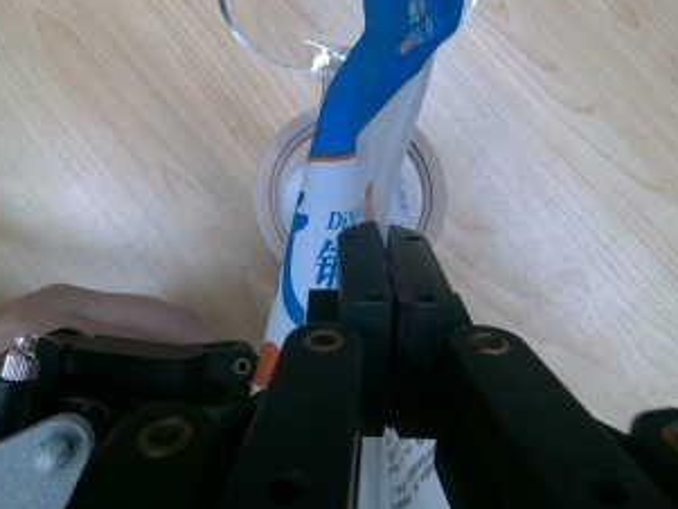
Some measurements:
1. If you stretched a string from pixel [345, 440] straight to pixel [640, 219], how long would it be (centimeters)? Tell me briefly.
They're about 30 centimeters apart.
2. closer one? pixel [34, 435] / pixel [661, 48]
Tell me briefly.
Pixel [34, 435], by the look of it.
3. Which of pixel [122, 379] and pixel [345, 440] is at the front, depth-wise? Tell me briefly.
Going with pixel [345, 440].
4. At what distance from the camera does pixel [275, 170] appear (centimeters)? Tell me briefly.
That's 20 centimeters.
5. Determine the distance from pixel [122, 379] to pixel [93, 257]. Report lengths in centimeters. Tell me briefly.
Around 18 centimeters.
